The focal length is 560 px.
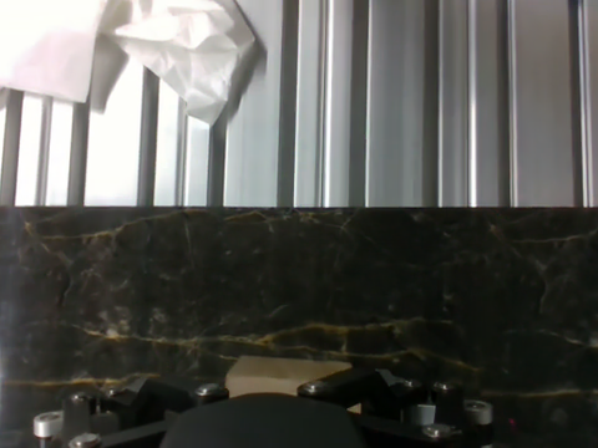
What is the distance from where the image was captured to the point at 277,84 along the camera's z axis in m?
0.321

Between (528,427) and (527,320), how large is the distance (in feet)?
0.180

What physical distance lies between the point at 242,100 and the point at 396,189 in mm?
101

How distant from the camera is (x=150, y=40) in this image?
31.6 centimetres

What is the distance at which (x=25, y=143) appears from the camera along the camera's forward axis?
1.047ft

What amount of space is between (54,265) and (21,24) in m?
0.140

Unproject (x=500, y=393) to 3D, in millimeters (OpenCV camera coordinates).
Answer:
(105, 89, 303)

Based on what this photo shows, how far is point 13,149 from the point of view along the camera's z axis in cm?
31.9

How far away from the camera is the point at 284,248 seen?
0.311 metres

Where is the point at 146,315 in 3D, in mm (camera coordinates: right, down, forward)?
(-84, 51, 308)

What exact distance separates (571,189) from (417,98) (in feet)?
0.315

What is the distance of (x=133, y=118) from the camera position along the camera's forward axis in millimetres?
320

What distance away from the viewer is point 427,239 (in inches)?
12.25

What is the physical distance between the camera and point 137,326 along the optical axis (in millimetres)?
308

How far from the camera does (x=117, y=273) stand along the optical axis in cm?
31.1

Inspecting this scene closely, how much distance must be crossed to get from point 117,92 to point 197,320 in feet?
0.456

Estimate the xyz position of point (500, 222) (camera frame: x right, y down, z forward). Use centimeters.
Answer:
(10.9, -0.1, 31.2)

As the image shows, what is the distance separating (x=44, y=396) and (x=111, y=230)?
0.097 meters
